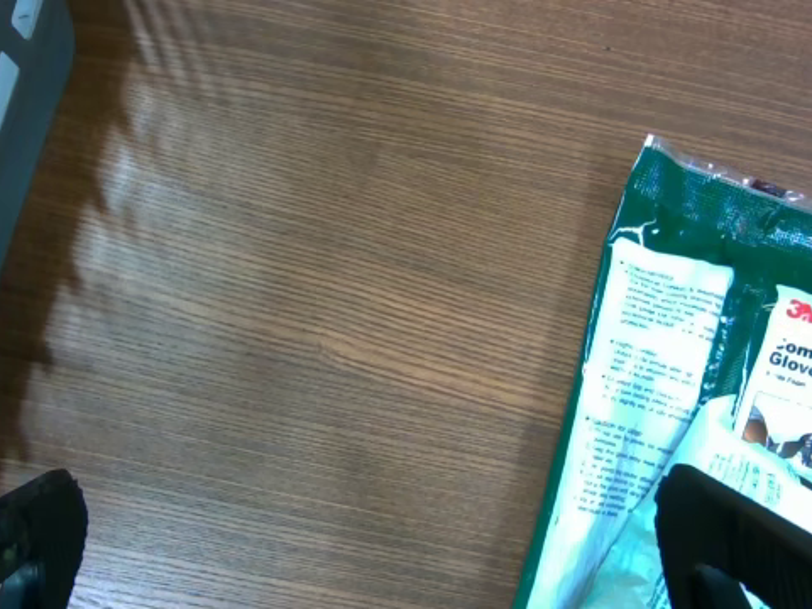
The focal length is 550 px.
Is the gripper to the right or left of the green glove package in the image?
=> left
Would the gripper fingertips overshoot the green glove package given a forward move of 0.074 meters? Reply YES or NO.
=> NO
